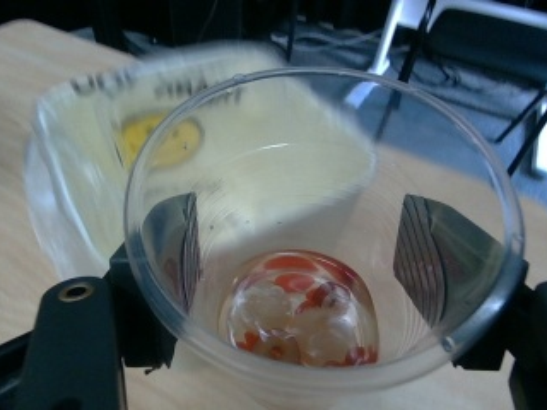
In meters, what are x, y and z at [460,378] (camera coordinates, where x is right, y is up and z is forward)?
(0.135, -0.125, 0.271)

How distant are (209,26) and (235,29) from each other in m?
0.141

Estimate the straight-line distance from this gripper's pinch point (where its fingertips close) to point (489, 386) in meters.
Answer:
0.248

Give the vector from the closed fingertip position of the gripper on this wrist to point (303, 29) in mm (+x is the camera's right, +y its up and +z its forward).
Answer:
(157, 964, 1916)

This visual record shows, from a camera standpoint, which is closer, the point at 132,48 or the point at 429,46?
the point at 429,46

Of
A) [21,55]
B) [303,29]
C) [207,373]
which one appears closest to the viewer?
[207,373]

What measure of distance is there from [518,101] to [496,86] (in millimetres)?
134

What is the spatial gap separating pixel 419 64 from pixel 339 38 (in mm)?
439

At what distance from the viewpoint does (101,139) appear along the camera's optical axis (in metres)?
0.237

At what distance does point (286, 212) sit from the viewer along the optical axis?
0.544ft

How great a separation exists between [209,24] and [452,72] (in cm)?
118.5

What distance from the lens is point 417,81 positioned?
1745mm

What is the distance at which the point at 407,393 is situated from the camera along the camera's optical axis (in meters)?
0.261

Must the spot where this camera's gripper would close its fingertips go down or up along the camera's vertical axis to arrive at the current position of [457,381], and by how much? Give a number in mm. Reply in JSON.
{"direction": "down", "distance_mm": 120}

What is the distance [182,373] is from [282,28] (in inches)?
77.79

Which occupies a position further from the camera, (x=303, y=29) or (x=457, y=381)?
(x=303, y=29)

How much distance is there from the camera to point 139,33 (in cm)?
159.1

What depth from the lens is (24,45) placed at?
0.539 m

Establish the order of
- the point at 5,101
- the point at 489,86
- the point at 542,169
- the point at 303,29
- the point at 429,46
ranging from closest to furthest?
the point at 5,101, the point at 429,46, the point at 542,169, the point at 489,86, the point at 303,29

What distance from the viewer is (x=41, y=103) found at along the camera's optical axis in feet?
0.702

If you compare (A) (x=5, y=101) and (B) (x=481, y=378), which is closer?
(B) (x=481, y=378)

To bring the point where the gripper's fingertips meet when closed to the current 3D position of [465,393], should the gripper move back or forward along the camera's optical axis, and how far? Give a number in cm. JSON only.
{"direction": "forward", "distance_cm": 15.1}

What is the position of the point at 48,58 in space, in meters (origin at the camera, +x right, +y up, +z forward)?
(-0.322, 0.210, 0.518)

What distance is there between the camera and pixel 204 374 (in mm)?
257

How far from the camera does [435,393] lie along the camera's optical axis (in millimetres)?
262

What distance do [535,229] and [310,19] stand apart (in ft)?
6.650

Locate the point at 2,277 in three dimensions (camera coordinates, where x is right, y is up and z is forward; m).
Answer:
(-0.219, -0.059, 0.291)
